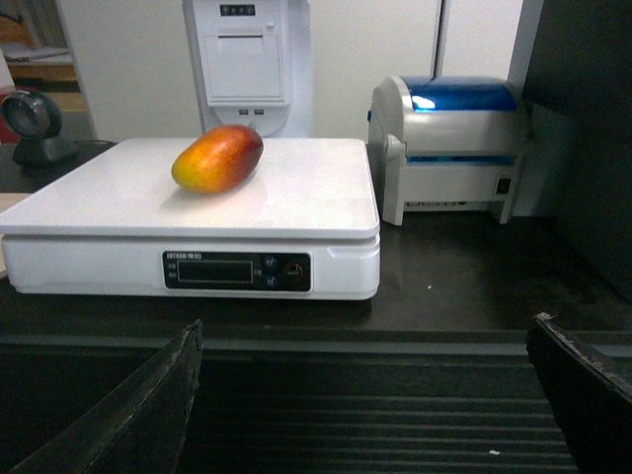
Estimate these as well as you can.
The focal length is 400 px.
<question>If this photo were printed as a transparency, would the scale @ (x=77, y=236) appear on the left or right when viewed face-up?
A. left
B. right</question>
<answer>A</answer>
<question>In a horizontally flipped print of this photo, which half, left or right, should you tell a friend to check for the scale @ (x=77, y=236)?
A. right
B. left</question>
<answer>A</answer>
